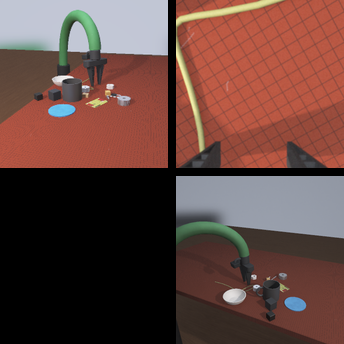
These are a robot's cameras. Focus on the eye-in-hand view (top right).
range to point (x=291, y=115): 5 in.
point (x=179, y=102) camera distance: 5 in.
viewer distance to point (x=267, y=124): 5 in.
